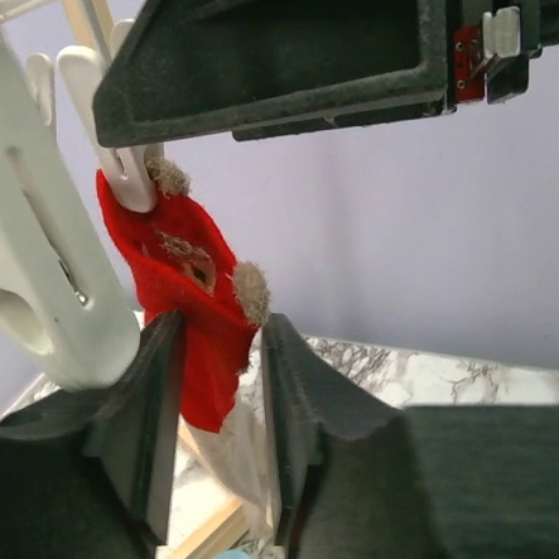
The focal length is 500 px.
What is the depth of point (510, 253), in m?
0.513
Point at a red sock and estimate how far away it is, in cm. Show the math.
Pixel: (181, 259)
Edge pixels: (143, 307), (233, 271)
Apparent span = √((233 − 143)² + (307 − 271)²) = 97 px
Physical span ≈ 2.9 cm
Distance = focal length × physical span / apparent span = 500 × 2.9 / 97 = 14.9 cm
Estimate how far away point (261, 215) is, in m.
0.617
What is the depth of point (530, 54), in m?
0.100
